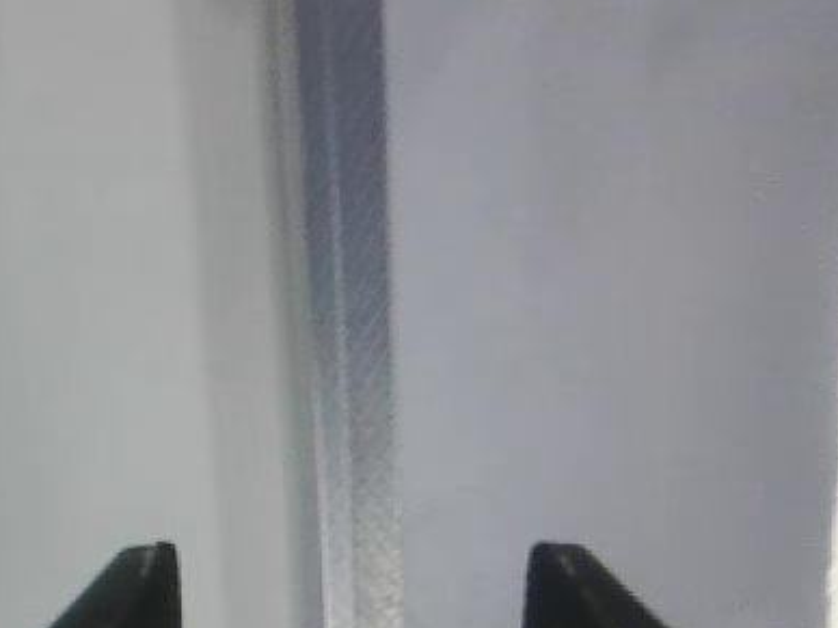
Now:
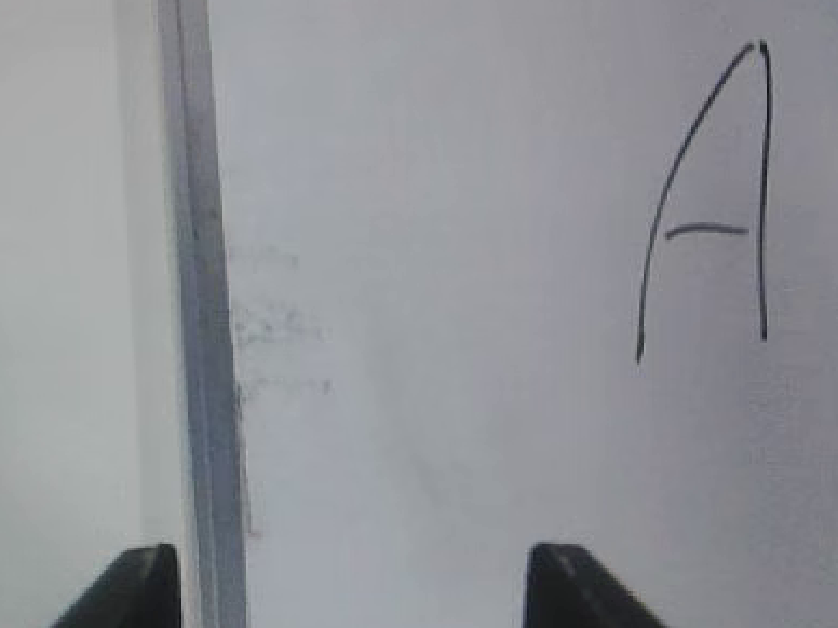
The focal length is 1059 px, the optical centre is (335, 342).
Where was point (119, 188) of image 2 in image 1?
[212, 535]
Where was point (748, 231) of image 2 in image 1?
out of view
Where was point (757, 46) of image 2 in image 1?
out of view
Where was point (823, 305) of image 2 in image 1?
out of view
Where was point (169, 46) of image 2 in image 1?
[317, 262]
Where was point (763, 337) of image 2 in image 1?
out of view
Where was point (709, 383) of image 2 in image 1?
out of view
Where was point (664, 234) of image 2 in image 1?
out of view
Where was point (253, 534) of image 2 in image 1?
out of view
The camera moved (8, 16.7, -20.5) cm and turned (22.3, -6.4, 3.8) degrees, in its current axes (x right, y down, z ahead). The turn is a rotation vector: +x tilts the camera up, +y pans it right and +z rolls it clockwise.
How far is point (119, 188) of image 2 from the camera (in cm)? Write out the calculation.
Match in image 1: (212, 535)
Lens distortion: small
With the camera's turn undone = (212, 535) rotated by (-22.3, 6.4, -3.8) degrees = (352, 1022)
Parallax in y = 1022 - 188 = 834 px
Pixels from centre = 1022 - 342 = 680 px
Depth = (focal length × move down - pixels from centre × move ahead) / parallax = (1059 × 16.7 - 680 × (-20.5)) / 834 = (17685.3 - (-13940)) / 834 = 31625.3 / 834 = 37.9 cm
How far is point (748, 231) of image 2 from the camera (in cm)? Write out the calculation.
Match in image 1: out of view, so can't triangulate
Depth ≈ 41.4 cm
